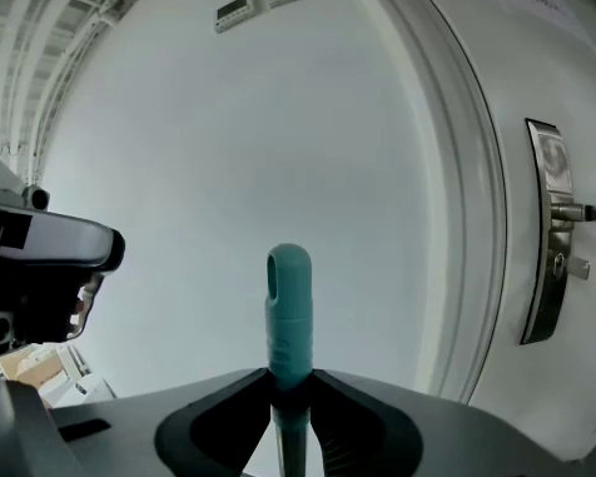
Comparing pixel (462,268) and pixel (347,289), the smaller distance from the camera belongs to pixel (462,268).
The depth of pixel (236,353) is 29.8 centimeters.
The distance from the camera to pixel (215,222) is 29.7 centimeters.
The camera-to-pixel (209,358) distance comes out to 31.9 centimeters.
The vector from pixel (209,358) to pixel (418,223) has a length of 44.0 centimeters.
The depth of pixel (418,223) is 21.5 centimeters.
